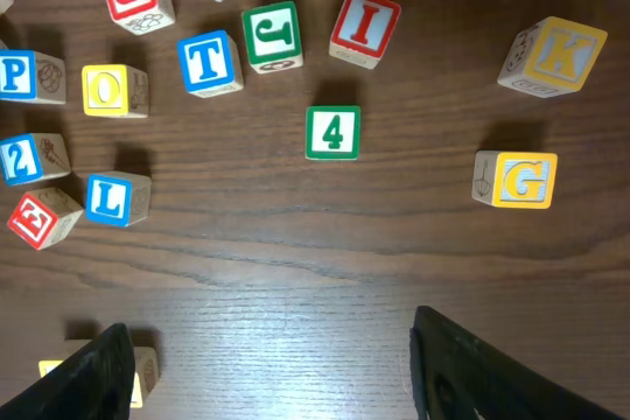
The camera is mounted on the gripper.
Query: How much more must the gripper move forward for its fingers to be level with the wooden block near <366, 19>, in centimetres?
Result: 15.5 cm
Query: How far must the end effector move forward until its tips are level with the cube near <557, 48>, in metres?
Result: 0.137 m
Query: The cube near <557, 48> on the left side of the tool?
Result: no
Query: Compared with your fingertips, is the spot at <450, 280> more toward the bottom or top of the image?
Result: top
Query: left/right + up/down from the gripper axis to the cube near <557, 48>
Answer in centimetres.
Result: 15.0 cm right and 6.6 cm up
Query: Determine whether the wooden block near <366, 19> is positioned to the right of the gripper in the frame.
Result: yes
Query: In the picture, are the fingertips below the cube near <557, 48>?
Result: yes
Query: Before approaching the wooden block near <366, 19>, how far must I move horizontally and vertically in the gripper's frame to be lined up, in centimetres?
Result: 5.6 cm right and 8.0 cm up
